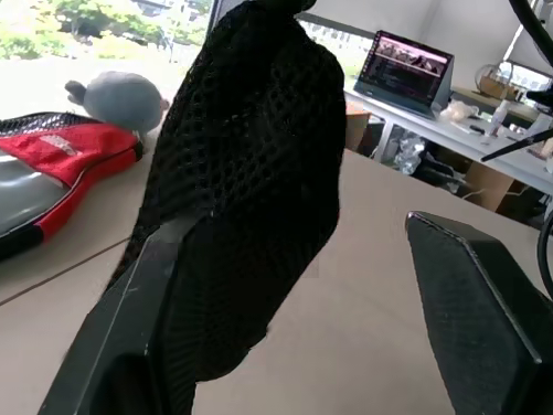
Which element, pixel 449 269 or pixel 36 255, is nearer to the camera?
pixel 449 269

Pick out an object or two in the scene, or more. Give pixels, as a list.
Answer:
- mesh pouch (243,178)

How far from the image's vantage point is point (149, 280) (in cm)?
7.0

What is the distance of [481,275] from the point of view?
0.071 metres

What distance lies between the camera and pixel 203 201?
0.122 metres

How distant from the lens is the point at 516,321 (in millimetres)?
63

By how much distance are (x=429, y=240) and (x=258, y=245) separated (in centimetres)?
4.7

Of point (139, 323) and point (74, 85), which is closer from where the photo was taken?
point (139, 323)

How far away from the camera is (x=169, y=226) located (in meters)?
0.085

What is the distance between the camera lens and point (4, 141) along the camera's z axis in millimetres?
361

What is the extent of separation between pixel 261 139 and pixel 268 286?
1.65 inches

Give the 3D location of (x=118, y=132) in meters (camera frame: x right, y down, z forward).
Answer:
(-0.161, -0.076, 0.438)

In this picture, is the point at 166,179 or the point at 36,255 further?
the point at 36,255

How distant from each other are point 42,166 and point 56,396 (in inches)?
13.05

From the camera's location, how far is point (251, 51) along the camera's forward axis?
12.3 cm

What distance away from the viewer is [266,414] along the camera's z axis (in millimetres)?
221

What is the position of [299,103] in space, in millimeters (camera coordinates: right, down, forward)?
(6, -29, 121)
